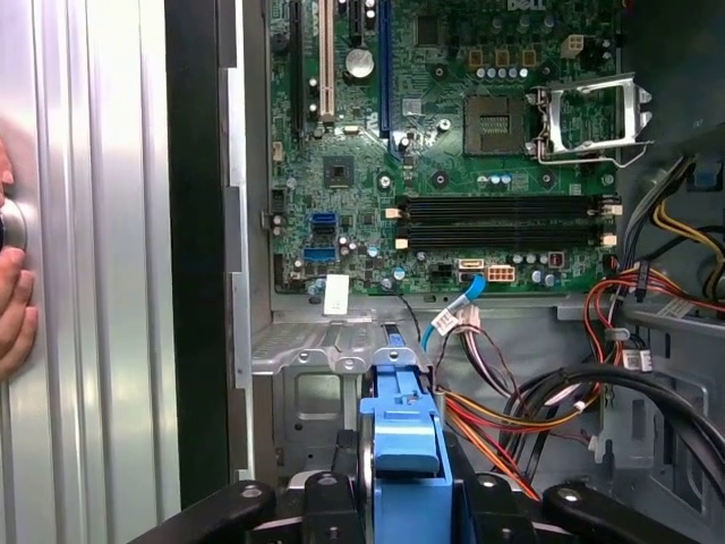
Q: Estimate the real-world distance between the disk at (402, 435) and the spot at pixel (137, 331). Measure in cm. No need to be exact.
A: 28 centimeters
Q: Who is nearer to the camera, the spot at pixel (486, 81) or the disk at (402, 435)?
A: the disk at (402, 435)
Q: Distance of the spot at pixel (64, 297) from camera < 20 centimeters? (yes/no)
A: no
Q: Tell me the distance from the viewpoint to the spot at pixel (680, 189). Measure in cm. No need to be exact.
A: 32 centimeters
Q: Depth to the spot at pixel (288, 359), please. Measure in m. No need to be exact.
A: 0.18 meters
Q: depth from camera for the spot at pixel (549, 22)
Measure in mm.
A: 303 millimeters
